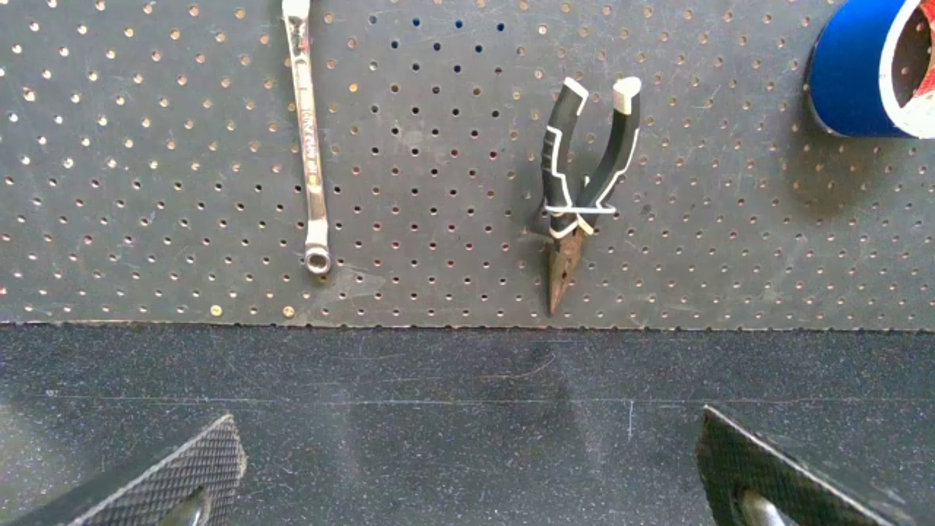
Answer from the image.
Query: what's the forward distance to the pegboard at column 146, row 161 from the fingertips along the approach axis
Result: Approximately 217 mm.
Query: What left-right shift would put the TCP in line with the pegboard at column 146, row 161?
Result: Left: 215 mm.
